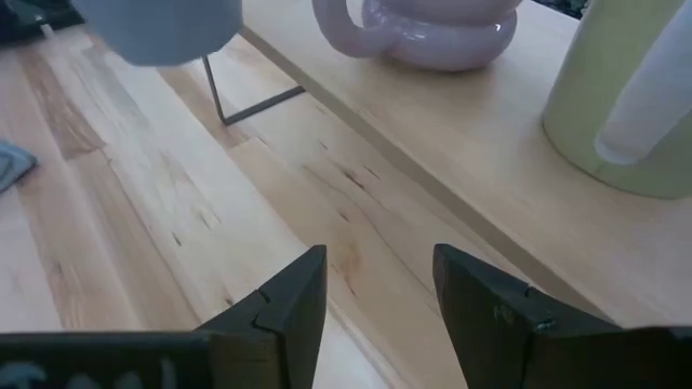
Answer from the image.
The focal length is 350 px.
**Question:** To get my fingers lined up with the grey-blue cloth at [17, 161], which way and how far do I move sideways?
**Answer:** Around 32.3 centimeters to the left.

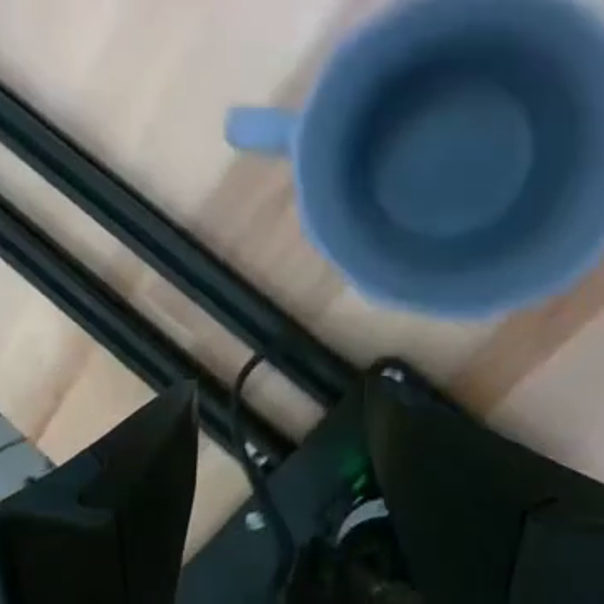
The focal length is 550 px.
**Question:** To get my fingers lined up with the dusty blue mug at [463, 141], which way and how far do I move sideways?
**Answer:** Around 8.5 centimeters to the right.

